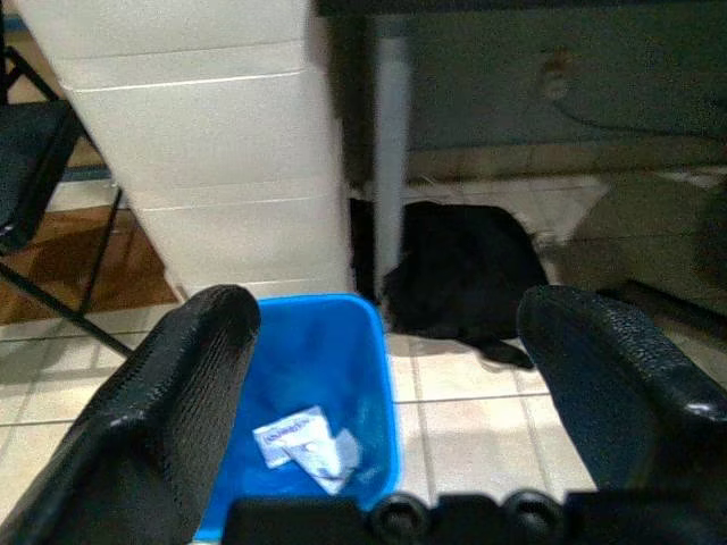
depth reading for the point at (637,292) - 94.1cm
the point at (10,186)-the point at (56,355) closer to camera - the point at (10,186)
Distance (the point at (615,506), the point at (637,292)) - 103.7cm
camera proximity the point at (217,115) vs the point at (267,414) - the point at (217,115)
measured distance the point at (184,170) to the point at (267,414) - 41.0cm
